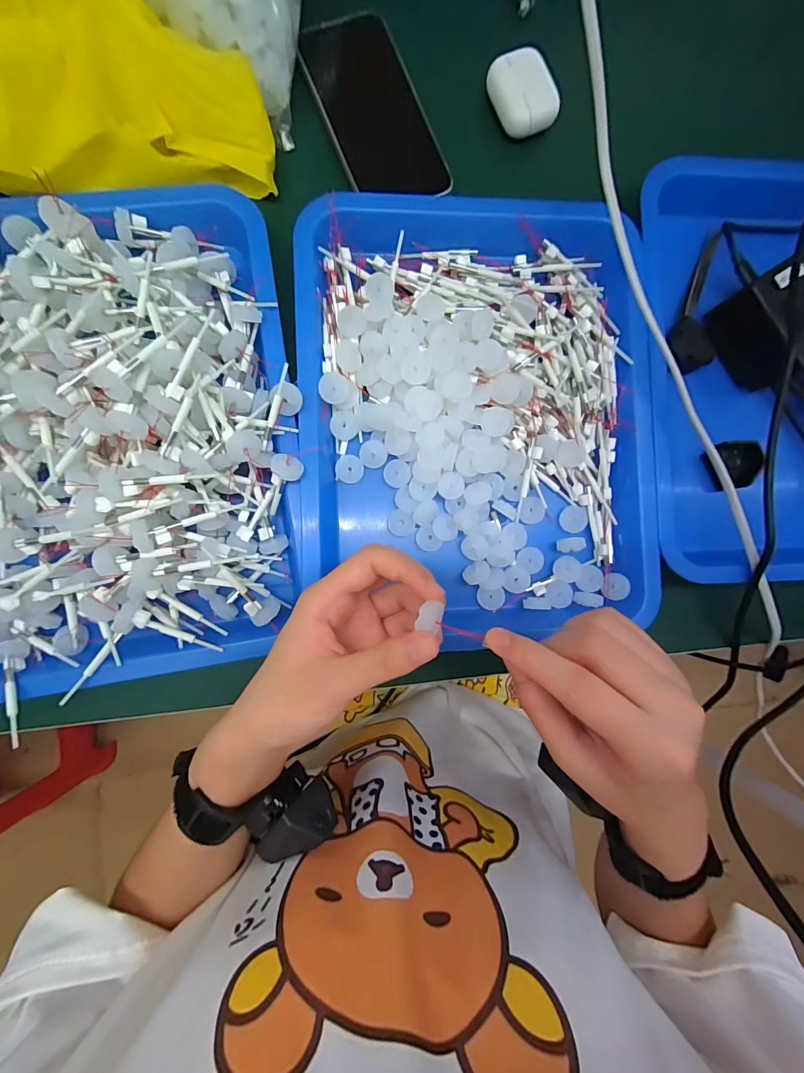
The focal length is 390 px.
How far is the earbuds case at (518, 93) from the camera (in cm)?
30.9
